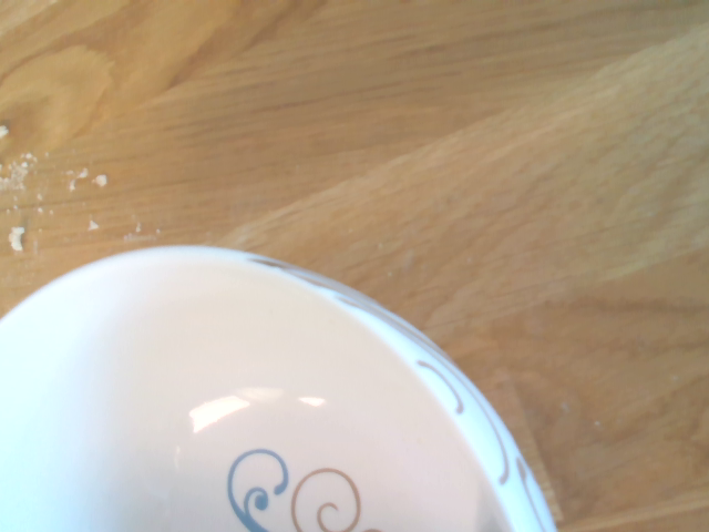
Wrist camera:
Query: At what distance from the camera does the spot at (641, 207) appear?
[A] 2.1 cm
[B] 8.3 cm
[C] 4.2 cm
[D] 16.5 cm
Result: [D] 16.5 cm
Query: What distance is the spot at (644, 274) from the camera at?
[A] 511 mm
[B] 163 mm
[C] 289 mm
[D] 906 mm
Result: [B] 163 mm
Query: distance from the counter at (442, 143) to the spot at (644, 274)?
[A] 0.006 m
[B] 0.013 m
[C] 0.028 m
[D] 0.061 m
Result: [D] 0.061 m
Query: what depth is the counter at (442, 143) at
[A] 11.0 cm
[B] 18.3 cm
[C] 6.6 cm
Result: [B] 18.3 cm
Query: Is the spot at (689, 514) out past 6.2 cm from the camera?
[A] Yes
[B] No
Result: [A] Yes
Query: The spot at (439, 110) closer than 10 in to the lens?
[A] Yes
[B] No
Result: [A] Yes
